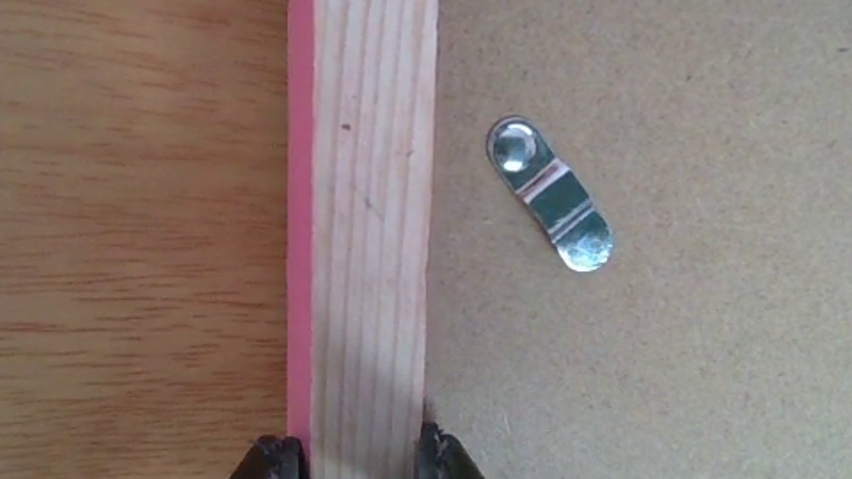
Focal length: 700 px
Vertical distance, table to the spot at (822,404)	0.0 cm
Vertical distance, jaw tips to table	1.9 cm
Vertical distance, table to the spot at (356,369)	2.5 cm
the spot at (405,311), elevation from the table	2.4 cm
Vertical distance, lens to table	10.4 cm
